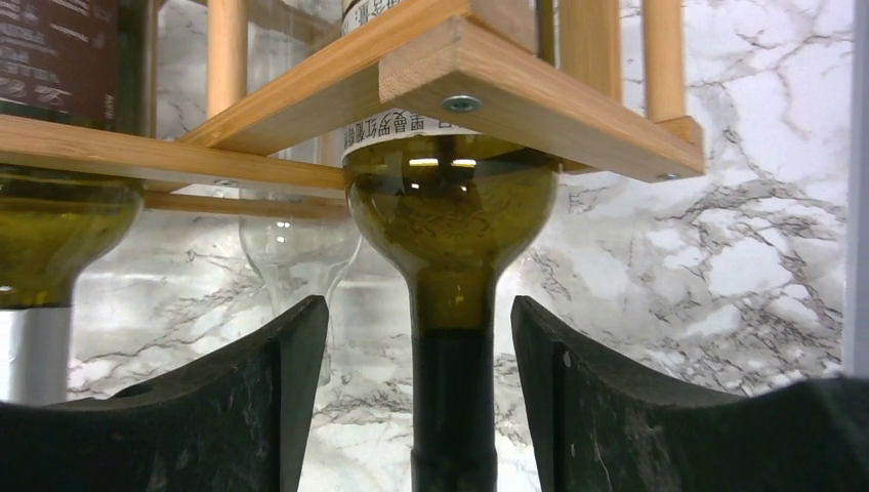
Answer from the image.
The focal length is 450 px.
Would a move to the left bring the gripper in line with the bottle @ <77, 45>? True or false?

True

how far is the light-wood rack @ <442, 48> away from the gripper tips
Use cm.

It measures 9.5 centimetres.

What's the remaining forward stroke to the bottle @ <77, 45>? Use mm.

Roughly 58 millimetres.

